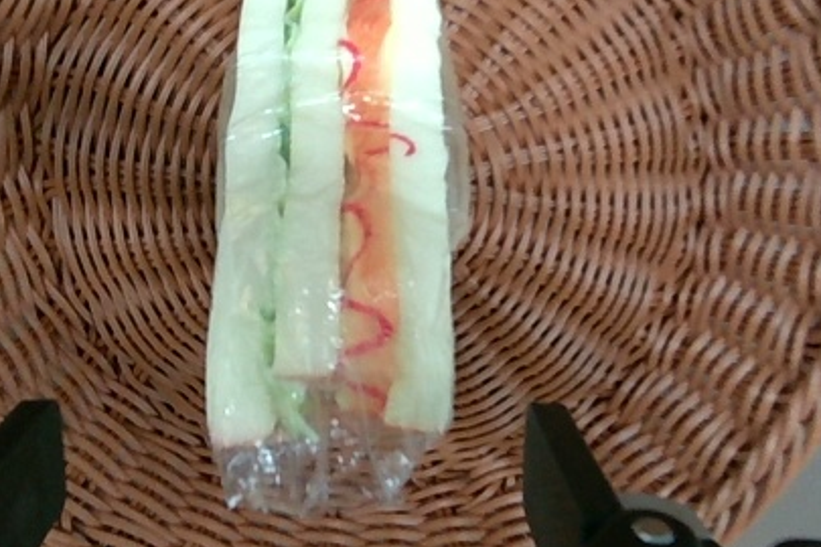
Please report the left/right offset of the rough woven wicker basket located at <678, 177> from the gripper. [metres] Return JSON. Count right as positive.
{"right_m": 0.117}
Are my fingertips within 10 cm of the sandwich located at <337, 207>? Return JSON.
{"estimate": true}
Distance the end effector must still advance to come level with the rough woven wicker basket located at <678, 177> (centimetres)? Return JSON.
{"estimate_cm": 9.8}
